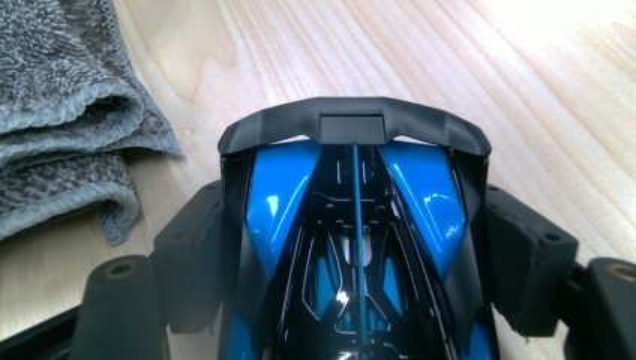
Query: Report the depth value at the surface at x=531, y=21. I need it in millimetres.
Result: 145 millimetres
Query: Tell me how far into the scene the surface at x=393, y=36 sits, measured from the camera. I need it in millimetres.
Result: 142 millimetres
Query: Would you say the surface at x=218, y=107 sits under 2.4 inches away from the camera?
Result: No
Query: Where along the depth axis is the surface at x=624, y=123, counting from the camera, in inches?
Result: 4.8 inches
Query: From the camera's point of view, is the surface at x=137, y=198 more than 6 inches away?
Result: No
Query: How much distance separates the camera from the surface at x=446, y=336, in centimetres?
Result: 6.3 centimetres
